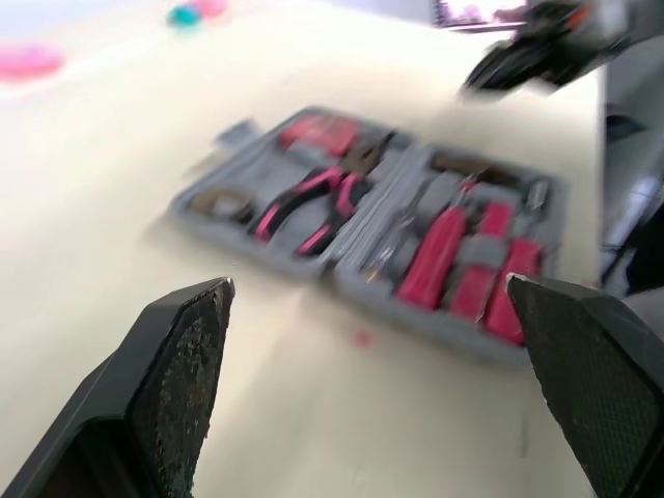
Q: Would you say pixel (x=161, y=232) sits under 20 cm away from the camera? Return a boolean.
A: false
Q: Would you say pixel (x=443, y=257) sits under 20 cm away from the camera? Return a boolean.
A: false
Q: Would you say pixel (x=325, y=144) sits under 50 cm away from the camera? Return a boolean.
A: true
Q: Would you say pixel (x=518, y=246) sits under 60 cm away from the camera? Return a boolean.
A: true
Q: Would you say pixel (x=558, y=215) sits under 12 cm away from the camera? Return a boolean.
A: false
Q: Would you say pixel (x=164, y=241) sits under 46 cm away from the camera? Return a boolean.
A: true
